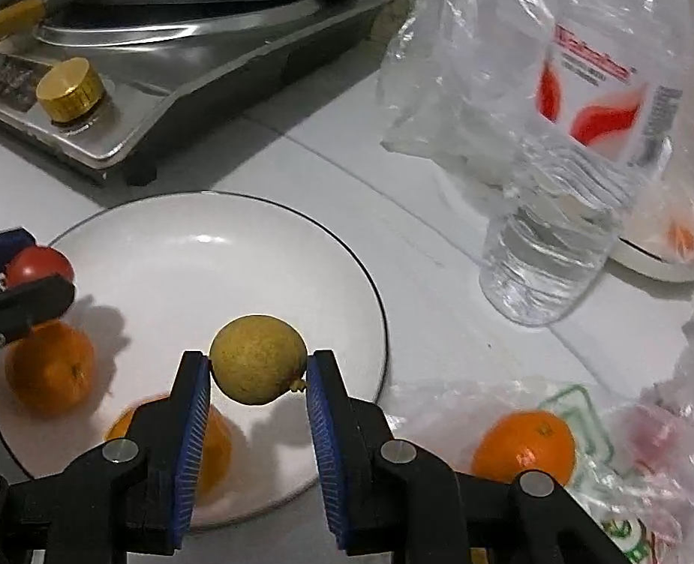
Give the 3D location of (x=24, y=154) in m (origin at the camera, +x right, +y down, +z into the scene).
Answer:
(-0.264, -0.104, 0.302)

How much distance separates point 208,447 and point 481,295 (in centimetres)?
17.5

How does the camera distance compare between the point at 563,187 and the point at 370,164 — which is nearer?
the point at 563,187

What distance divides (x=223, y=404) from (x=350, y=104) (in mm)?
303

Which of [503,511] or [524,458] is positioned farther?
[524,458]

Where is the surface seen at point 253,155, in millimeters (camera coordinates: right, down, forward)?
(-68, -93, 325)

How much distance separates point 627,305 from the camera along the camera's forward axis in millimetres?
266

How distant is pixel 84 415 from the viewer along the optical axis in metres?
0.168

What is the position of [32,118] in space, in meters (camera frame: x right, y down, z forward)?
(-0.192, -0.101, 0.224)

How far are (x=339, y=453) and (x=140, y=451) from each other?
0.038 metres

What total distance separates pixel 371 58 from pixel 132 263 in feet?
1.259

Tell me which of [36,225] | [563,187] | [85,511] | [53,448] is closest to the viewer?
[85,511]

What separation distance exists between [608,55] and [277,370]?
164 mm

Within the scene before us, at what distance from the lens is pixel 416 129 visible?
1.102 feet

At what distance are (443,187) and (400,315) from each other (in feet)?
0.408

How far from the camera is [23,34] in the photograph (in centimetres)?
28.6

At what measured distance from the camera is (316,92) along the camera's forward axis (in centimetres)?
40.5

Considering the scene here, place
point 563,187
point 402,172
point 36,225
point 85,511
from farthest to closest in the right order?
point 402,172, point 36,225, point 563,187, point 85,511

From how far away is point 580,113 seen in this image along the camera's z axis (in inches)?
6.46

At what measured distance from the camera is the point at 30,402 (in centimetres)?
14.8

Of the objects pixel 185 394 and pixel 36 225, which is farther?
pixel 36 225

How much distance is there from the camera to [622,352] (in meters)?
0.240

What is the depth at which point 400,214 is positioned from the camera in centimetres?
29.8
